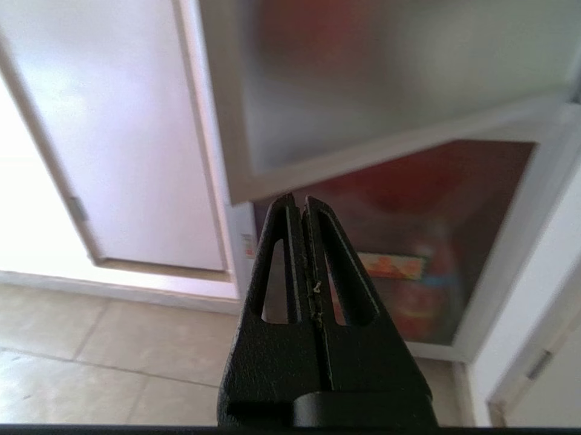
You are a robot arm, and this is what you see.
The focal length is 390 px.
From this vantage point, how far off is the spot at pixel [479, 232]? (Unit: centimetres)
89.3

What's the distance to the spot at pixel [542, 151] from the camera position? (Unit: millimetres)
744

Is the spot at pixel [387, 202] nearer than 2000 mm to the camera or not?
yep

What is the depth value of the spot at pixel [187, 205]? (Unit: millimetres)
1268

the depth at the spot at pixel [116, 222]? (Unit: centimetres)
137.1

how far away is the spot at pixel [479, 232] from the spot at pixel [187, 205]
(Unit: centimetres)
84.4

